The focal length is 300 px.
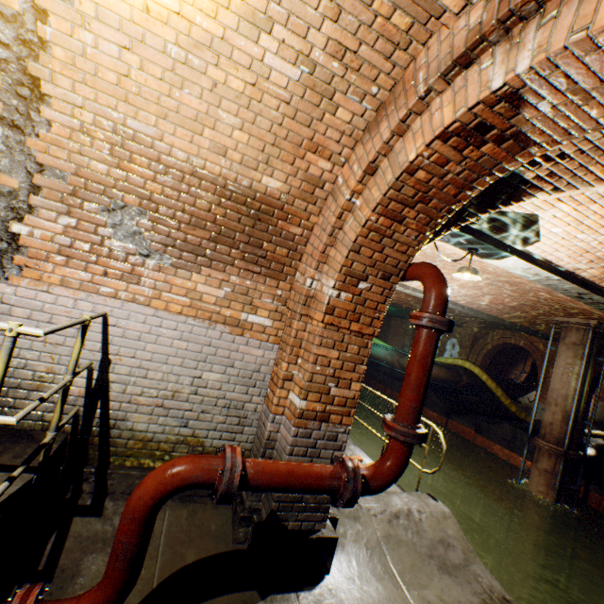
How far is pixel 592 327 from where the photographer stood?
9.70 meters

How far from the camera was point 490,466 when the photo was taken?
13375 millimetres

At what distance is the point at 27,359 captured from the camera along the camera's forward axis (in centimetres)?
281

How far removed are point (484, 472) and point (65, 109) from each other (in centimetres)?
1760

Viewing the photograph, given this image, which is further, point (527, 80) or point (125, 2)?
point (125, 2)

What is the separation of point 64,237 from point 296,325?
2367 millimetres

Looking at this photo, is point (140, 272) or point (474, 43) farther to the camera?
point (140, 272)

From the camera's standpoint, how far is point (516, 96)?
1.73m

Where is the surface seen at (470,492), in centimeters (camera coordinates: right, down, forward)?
(774, 873, 1387)

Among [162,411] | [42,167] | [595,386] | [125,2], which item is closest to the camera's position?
[125,2]

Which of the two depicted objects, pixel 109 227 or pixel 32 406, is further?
pixel 109 227

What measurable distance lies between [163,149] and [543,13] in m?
2.78

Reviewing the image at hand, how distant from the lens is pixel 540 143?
6.60 ft

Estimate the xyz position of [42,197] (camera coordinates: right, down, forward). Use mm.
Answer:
(-2331, -938, 2717)

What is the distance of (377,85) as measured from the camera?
2473 millimetres

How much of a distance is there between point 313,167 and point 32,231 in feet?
8.78

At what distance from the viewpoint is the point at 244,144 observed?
284 centimetres

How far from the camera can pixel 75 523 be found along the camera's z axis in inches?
106

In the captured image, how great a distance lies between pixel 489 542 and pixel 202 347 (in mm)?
15737

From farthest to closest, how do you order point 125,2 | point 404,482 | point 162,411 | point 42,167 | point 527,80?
1. point 404,482
2. point 162,411
3. point 42,167
4. point 125,2
5. point 527,80

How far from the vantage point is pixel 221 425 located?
346 cm

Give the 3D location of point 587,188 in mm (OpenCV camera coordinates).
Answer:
(3100, -1235, 3279)

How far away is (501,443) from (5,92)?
17230 millimetres
